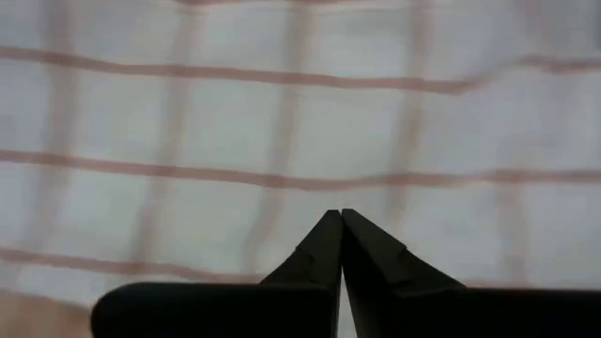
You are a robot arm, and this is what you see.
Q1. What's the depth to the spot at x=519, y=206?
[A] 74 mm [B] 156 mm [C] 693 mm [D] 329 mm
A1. [B]

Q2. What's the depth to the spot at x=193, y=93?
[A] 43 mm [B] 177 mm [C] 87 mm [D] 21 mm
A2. [B]

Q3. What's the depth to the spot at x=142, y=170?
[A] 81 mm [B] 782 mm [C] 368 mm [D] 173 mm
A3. [D]

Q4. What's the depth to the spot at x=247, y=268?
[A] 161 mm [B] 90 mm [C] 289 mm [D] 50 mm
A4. [A]

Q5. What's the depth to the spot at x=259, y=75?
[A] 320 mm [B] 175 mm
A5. [B]

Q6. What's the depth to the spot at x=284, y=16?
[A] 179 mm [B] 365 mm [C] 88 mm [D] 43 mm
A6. [A]

